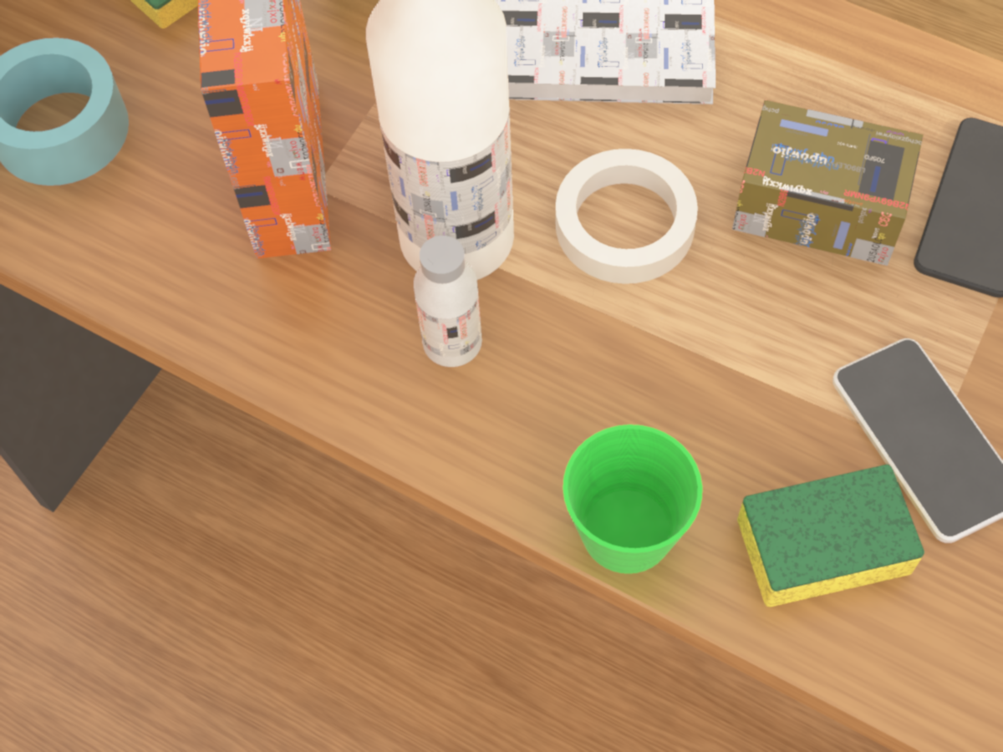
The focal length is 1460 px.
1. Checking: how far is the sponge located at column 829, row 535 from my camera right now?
958 millimeters
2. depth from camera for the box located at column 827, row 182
1054 millimeters
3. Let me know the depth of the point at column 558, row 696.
1677 millimeters
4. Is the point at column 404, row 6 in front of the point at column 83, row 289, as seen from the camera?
Yes
